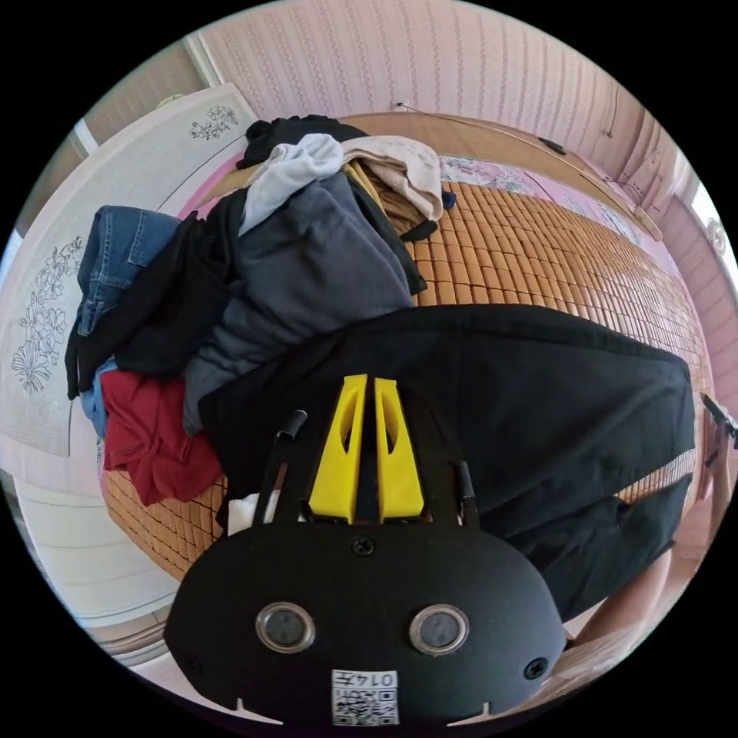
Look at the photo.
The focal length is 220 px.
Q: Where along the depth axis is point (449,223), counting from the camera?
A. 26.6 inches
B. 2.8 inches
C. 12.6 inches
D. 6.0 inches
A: C. 12.6 inches
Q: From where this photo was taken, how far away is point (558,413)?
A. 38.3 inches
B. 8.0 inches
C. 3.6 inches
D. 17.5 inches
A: B. 8.0 inches
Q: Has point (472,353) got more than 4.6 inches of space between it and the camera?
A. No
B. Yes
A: B. Yes
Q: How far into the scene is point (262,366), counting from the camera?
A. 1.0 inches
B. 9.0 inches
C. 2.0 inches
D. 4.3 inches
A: B. 9.0 inches
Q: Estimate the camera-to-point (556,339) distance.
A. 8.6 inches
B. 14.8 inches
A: A. 8.6 inches
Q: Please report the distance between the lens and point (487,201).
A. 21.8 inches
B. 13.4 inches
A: B. 13.4 inches
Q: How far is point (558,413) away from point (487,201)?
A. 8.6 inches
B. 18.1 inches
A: B. 18.1 inches
